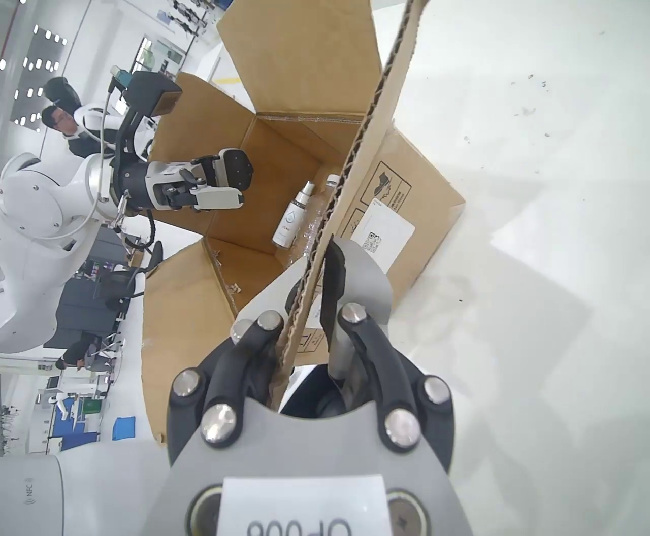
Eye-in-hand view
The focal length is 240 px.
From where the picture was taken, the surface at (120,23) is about 437.2 centimetres away.
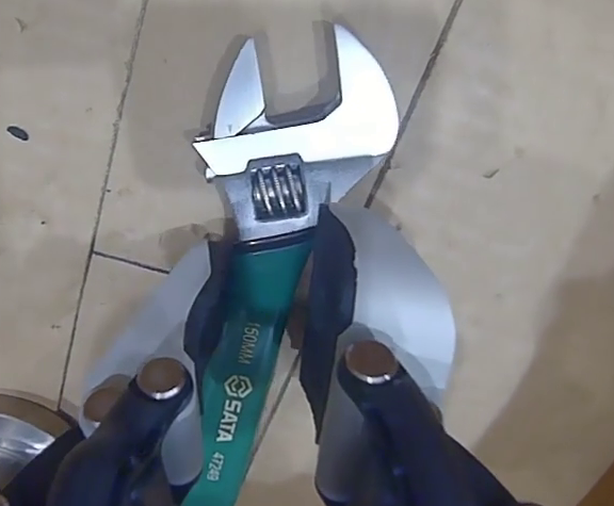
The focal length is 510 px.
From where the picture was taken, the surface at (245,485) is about 16.8 centimetres away.
